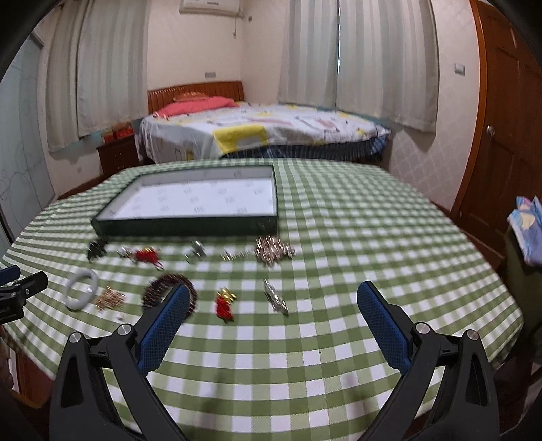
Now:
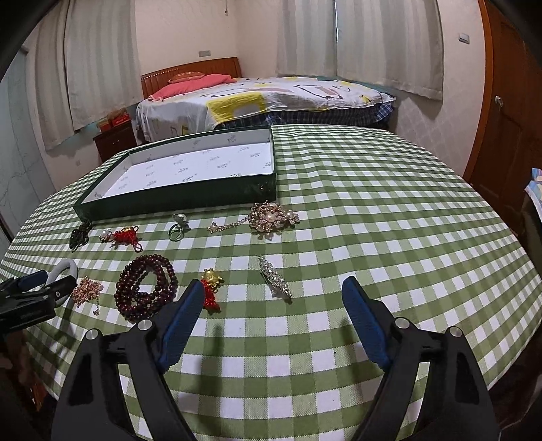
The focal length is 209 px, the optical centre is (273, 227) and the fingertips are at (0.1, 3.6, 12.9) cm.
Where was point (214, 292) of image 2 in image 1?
[229, 306]
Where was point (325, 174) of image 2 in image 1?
[318, 213]
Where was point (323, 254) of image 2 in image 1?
[313, 281]
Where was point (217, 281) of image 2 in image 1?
[231, 297]
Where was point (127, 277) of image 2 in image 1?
[152, 291]
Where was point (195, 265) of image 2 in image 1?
[212, 284]
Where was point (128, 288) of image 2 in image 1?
[153, 300]
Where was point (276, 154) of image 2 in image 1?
[276, 192]
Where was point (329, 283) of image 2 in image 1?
[317, 303]
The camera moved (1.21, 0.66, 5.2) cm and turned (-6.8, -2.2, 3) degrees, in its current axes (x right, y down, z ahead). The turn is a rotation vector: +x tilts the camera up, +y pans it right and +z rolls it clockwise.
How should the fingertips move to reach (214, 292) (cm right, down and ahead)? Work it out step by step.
In image 1: (229, 306)
Lens distortion: small
Corrected for the turn = (229, 306) rotated by (6.8, 2.2, -3) degrees = (242, 280)
Parallax in x = 242 - 214 = 28 px
Pixels from centre = 242 - 273 = -31 px
Depth = (focal length * move right - pixels from centre * move ahead) / parallax = (209 * 1.21 - (-31) * 5.2) / 28 = (252.89 - (-161.2)) / 28 = 414.09 / 28 = 14.8 cm
Right of the camera ~ -4.5 cm
Down from the camera ~ 4.9 cm
Offset = (right, down, depth) - fingertips = (-4.5, 4.9, 14.8) - (0.1, 3.6, 12.9) = (-4.6, 1.3, 1.9) cm
Between the fingers? maybe
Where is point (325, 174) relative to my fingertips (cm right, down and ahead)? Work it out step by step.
In image 1: (318, 213)
Lens distortion: too large to triangulate
Depth ~ 27.8 cm
Right of the camera ~ 7.2 cm
Down from the camera ~ -7.3 cm
Offset = (right, down, depth) - fingertips = (7.2, -7.3, 27.8) - (0.1, 3.6, 12.9) = (7.1, -10.9, 14.9) cm
Between the fingers? no
